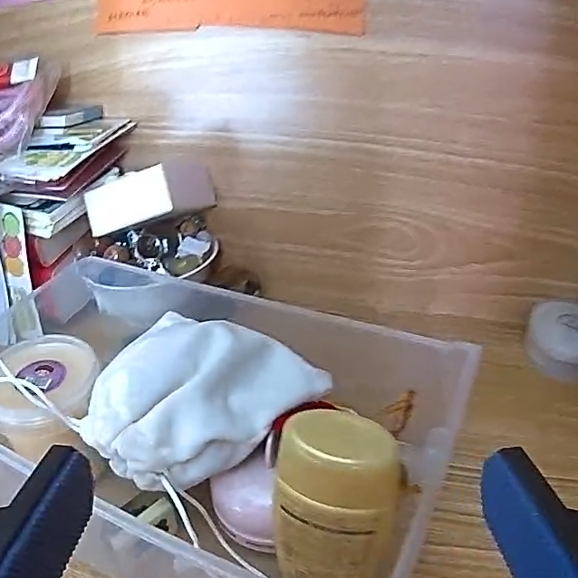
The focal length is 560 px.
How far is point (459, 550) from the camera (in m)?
0.256
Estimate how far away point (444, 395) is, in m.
0.287
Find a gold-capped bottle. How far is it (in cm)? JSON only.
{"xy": [339, 504], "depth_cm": 18.2}
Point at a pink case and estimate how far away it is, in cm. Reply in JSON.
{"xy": [241, 504], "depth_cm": 23.9}
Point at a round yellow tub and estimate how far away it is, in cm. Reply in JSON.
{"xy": [37, 385], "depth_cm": 26.3}
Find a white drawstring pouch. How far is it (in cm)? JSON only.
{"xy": [203, 398], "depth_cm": 23.2}
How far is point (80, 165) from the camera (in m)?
0.378
